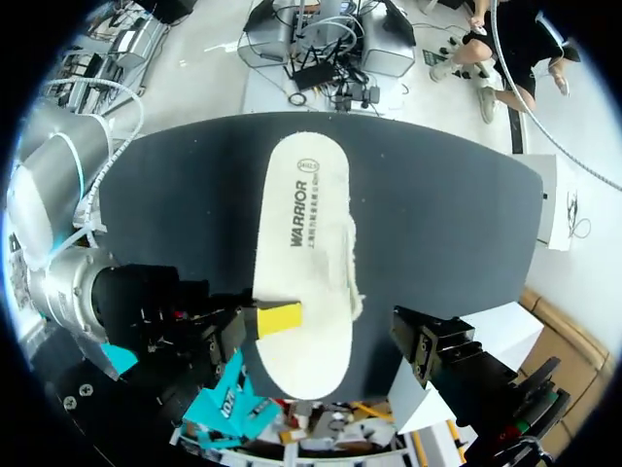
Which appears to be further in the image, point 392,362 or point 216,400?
point 392,362

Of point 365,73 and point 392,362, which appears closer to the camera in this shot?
point 392,362

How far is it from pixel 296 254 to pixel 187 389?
12.1cm

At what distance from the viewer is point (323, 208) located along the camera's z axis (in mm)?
157

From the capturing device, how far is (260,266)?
0.149 metres

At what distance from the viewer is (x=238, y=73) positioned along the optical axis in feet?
2.699

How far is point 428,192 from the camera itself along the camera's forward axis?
0.980ft

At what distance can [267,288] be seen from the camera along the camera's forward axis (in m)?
0.151

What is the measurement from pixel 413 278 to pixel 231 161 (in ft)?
1.213

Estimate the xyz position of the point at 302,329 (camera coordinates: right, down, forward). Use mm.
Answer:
(-11, 74, 158)

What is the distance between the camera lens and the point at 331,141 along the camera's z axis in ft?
0.513

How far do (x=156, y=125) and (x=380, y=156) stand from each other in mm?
1443

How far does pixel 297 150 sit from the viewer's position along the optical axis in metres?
0.152

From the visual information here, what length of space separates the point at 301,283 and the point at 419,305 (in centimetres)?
30.9

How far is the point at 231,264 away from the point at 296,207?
0.236 metres

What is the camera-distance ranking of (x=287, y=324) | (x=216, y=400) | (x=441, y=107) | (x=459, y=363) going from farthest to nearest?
(x=441, y=107) > (x=216, y=400) > (x=287, y=324) > (x=459, y=363)

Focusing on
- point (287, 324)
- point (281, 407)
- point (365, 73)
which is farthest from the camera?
point (281, 407)

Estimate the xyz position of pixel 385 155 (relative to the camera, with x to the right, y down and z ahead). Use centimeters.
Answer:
(10.6, -13.0, 28.6)

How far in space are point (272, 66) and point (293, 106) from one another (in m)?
0.284

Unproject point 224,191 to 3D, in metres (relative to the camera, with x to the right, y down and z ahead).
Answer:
(-0.149, -0.078, 0.302)

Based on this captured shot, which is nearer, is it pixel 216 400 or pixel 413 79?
pixel 216 400

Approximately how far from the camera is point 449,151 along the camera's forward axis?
0.278m

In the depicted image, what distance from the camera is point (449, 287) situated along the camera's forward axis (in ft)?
1.136
